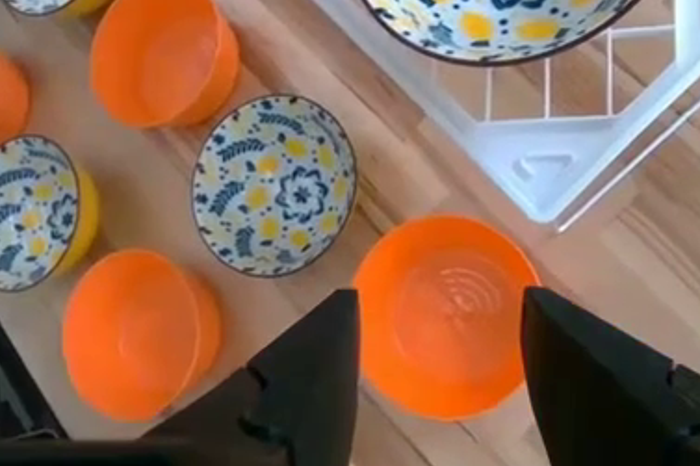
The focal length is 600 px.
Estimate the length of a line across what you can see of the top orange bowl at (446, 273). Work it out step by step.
Actual span ≈ 12.0 cm
Edges: (426, 416), (456, 216)
Span in pixels = √((456 − 426)² + (416 − 216)²) = 202 px
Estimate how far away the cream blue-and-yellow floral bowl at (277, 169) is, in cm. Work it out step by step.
Actual span ≈ 11.1 cm
Edges: (206, 140), (341, 230)
Span in pixels = √((341 − 206)² + (230 − 140)²) = 162 px
Distance = focal length × actual span ÷ span in pixels = 600 × 11.1 ÷ 162 = 41.1 cm
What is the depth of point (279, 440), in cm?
5.7
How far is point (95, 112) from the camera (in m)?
0.520
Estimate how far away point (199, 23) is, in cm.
48.5
